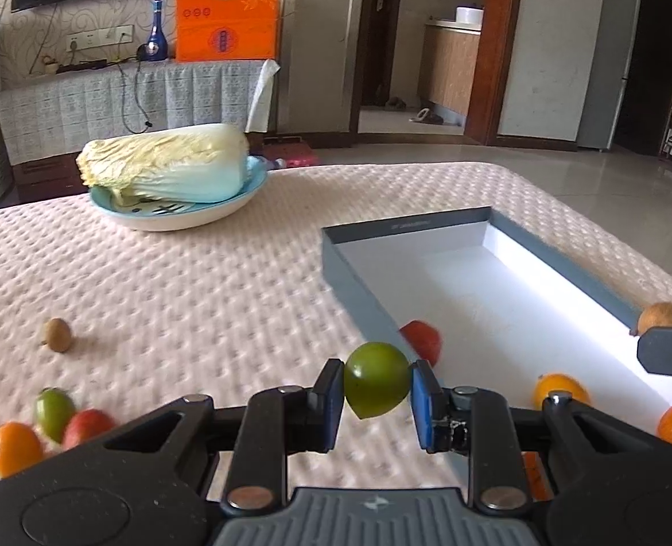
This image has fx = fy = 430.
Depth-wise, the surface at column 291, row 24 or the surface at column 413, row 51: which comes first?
surface at column 291, row 24
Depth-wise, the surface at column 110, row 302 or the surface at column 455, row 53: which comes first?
surface at column 110, row 302
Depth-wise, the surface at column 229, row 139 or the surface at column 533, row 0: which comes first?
surface at column 229, row 139
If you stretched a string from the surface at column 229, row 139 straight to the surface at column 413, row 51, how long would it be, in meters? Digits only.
3.42
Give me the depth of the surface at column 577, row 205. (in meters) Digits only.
1.92
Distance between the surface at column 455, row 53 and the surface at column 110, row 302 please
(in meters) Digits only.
3.26
